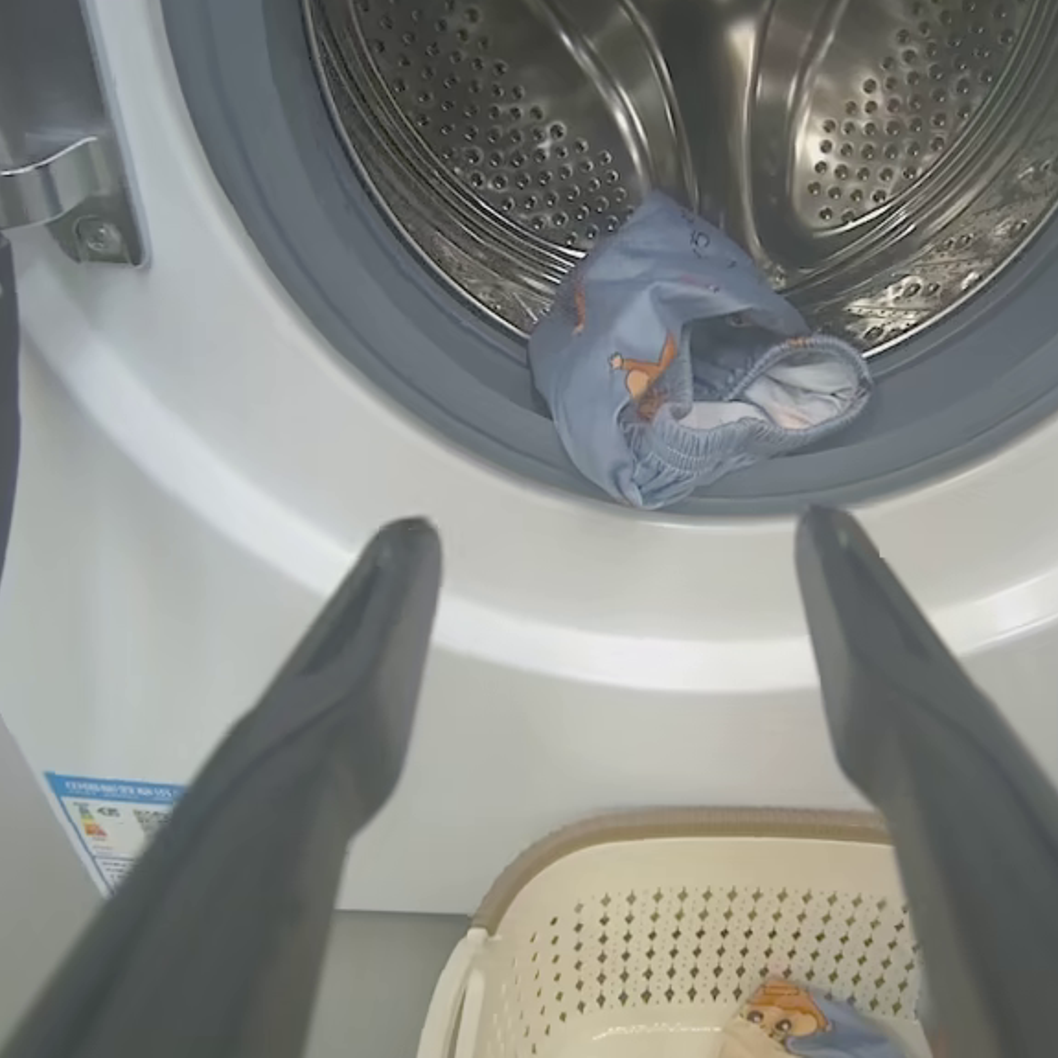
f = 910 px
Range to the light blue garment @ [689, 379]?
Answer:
Close to 34.5 centimeters.
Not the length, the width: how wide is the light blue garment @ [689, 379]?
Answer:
Probably around 10.5 centimeters.
